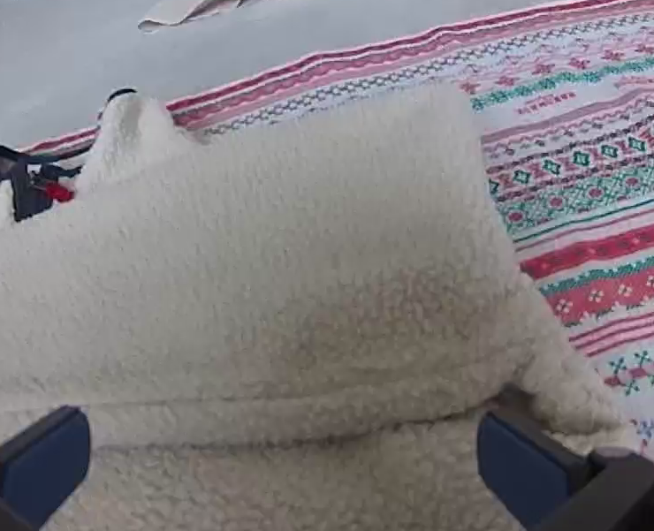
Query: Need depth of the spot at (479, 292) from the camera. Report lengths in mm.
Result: 234
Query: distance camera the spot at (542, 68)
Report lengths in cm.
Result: 41.5
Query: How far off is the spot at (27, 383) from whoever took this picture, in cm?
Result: 26.9
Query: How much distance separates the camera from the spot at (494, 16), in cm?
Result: 51.3
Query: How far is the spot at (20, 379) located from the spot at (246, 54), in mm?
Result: 394
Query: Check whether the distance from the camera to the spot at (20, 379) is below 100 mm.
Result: no
